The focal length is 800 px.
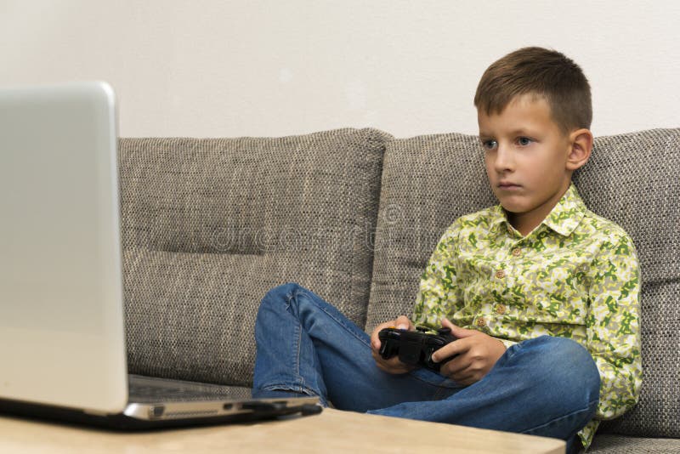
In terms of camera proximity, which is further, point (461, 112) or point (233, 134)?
point (233, 134)

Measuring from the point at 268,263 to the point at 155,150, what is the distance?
0.46 m

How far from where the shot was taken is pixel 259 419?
2.45 feet

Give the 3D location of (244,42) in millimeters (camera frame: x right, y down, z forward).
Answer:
(-267, -513, 2236)

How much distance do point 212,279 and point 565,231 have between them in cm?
80

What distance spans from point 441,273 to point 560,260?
256 mm

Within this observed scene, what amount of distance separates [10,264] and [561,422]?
74 cm

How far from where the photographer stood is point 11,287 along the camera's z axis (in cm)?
63

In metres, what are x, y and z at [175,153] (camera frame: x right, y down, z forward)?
(-0.40, -0.18, 1.93)

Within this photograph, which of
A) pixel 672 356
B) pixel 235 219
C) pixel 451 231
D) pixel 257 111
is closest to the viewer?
pixel 672 356

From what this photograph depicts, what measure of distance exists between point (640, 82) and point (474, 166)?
440 mm

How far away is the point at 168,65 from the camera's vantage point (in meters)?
2.38

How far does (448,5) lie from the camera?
1.91 metres

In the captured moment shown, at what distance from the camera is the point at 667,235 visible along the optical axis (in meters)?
1.33

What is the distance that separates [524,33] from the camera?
5.94 feet

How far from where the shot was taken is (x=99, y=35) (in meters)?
2.52

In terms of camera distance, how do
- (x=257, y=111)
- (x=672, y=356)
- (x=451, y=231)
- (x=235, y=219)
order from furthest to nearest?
(x=257, y=111)
(x=235, y=219)
(x=451, y=231)
(x=672, y=356)

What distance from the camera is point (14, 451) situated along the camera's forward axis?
0.58 meters

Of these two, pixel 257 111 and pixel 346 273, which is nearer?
pixel 346 273

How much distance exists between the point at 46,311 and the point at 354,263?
3.60 ft

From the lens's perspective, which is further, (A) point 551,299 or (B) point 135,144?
(B) point 135,144

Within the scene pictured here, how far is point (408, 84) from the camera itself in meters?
1.97

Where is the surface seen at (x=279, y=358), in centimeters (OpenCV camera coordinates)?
(-10, 22, 134)
